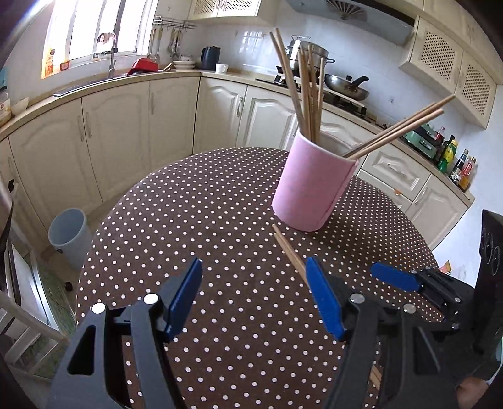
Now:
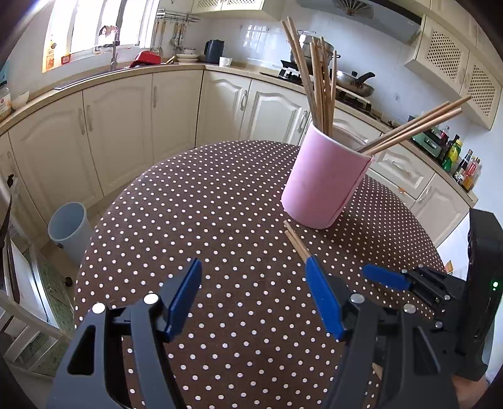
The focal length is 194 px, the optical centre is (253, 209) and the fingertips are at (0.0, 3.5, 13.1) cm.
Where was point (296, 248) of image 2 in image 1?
[284, 250]
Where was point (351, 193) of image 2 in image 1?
[339, 196]
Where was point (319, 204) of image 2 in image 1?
[307, 207]
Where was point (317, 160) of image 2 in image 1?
[303, 166]
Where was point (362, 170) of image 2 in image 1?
[346, 175]
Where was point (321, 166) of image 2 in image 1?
[307, 171]
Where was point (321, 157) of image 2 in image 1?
[307, 162]
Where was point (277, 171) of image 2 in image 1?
[268, 177]
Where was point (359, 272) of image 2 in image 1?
[348, 272]
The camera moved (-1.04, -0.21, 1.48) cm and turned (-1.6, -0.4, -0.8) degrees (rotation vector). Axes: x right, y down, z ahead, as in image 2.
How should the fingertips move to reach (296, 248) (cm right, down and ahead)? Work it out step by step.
Match in image 1: (284, 250)
Lens distortion: small
Corrected for the turn = (284, 250) rotated by (1.6, 0.4, 0.8) degrees = (285, 245)
Shift in x = 285 - 296 = -11 px
Pixels from centre = 285 - 253 = 32 px
Depth = (focal length · move right - pixels from centre · move ahead) / shift = (194 · (-1.04) - 32 · 1.48) / (-11) = (-201.76 - 47.36) / (-11) = -249.12 / (-11) = 22.6 cm
Right of the camera ≈ 5.1 cm
Down from the camera ≈ 4.7 cm
Offset = (right, down, depth) - fingertips = (5.1, 4.7, 22.6) - (0.0, 3.5, 13.1) = (5.1, 1.2, 9.5) cm
Would the fingertips close on that exact spot? no
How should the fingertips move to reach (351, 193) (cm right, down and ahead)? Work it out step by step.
Match in image 1: (339, 196)
Lens distortion: too large to triangulate
Depth ≈ 22.9 cm
Right of the camera ≈ 12.9 cm
Down from the camera ≈ -2.2 cm
Offset = (right, down, depth) - fingertips = (12.9, -2.2, 22.9) - (0.0, 3.5, 13.1) = (12.9, -5.7, 9.8) cm
Would the fingertips close on that exact spot? no
